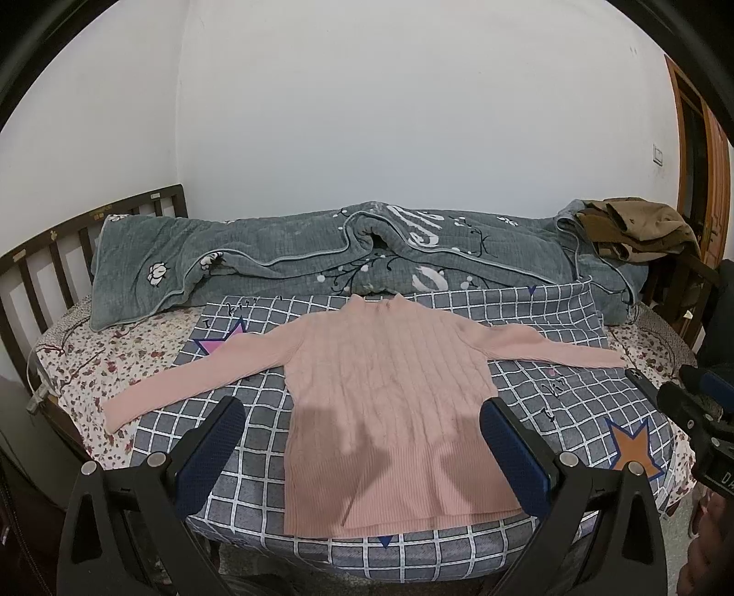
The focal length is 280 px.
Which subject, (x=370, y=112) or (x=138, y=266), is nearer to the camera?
(x=138, y=266)

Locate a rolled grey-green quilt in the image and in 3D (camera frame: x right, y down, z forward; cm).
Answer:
[349, 257], at (-3.3, -15.3, 69.6)

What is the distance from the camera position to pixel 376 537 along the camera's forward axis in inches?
10.37

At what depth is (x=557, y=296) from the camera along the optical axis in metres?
0.598

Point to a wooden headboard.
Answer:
(59, 271)

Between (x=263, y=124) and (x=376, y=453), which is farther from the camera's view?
(x=263, y=124)

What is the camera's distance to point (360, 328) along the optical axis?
0.585 meters

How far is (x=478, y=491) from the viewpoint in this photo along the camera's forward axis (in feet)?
0.935

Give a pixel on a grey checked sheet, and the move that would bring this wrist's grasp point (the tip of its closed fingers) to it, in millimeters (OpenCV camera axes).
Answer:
[257,390], offset (-171, 82, 298)

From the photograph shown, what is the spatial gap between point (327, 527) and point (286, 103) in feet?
4.006

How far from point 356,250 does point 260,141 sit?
67.7 centimetres

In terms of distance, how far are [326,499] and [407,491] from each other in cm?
9.8

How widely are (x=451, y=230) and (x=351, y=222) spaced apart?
11.60 inches

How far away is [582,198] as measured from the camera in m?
0.840

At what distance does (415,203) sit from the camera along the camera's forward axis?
3.181 feet

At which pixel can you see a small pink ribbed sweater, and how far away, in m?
[381, 394], 0.421 m

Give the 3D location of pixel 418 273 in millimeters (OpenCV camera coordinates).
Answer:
(136, -111, 682)

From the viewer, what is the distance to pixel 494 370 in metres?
0.479

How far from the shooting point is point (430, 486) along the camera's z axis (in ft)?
0.972

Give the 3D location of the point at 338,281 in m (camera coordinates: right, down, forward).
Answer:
(-0.060, -0.092, 0.696)

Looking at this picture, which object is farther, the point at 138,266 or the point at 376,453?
the point at 138,266
